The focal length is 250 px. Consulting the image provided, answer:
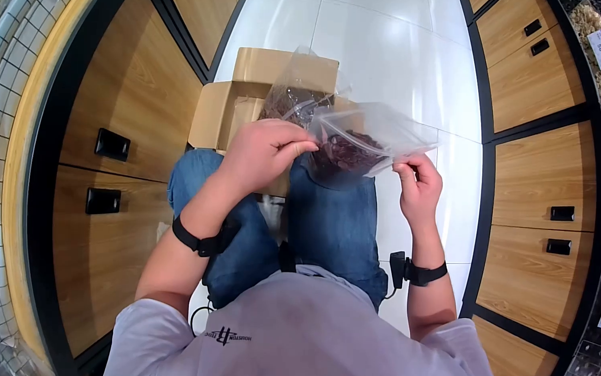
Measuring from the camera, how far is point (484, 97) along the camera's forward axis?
3.037ft

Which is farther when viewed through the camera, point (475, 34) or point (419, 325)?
point (475, 34)

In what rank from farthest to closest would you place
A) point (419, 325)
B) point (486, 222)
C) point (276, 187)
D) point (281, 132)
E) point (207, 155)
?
point (486, 222), point (276, 187), point (207, 155), point (419, 325), point (281, 132)

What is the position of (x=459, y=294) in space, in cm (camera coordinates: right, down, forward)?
(75.8, 52.3, 92.8)

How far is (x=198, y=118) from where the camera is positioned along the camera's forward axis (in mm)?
776

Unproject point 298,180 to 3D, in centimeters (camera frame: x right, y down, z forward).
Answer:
(-0.3, -1.5, 51.1)

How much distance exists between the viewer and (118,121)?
1.298 feet

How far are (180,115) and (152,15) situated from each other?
355mm

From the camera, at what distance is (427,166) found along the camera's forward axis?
0.323m

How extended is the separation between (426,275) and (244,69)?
0.780 m

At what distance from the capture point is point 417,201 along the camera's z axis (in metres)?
0.340

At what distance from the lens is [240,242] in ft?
1.576

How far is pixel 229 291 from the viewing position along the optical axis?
1.538 feet

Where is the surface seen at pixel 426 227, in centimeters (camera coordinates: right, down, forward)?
(19.9, 6.4, 35.2)

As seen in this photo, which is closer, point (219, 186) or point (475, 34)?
point (219, 186)

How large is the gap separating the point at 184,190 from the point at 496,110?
4.085 feet

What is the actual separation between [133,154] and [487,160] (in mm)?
1359

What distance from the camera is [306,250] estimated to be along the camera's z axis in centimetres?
50.3

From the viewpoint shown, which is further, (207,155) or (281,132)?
(207,155)

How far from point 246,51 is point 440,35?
1.041 meters

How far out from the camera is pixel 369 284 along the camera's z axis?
0.508 metres

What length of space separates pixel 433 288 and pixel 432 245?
8.5cm

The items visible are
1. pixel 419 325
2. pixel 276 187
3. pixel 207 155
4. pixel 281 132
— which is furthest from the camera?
pixel 276 187
